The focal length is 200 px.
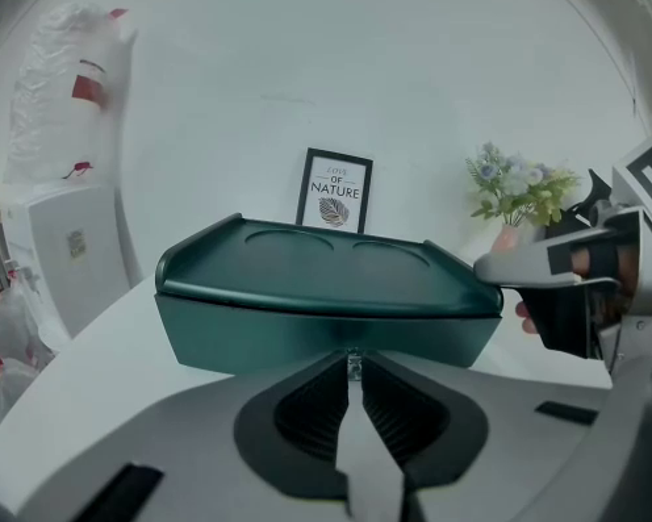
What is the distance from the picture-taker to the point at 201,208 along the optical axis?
466mm

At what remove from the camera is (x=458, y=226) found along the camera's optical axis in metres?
0.491

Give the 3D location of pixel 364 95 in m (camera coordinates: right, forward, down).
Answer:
(0.082, 0.369, -0.384)

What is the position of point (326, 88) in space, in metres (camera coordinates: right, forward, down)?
(-0.007, 0.364, -0.391)

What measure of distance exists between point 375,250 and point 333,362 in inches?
5.17

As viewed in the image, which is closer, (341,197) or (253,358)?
(253,358)

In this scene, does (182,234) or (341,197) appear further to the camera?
(182,234)

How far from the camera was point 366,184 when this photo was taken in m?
0.427

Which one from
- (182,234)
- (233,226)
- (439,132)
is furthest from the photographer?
(182,234)

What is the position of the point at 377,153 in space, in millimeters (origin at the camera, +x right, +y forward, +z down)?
(120, 423, -257)

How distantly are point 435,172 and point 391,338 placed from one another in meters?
0.482

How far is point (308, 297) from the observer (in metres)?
0.122

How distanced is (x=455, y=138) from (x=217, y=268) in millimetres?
585

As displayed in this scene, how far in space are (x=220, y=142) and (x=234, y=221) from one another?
0.358 meters

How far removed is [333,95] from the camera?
370 millimetres

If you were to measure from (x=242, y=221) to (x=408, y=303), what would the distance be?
7.37 inches

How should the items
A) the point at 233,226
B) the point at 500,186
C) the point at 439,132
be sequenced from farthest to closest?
the point at 439,132
the point at 500,186
the point at 233,226

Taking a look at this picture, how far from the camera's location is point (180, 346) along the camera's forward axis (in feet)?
0.422

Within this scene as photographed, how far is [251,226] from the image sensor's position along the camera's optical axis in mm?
207

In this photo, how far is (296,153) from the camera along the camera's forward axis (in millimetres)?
422

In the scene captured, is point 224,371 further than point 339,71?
No

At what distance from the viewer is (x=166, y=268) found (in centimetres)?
10.0

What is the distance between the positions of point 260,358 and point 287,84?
20.58 inches
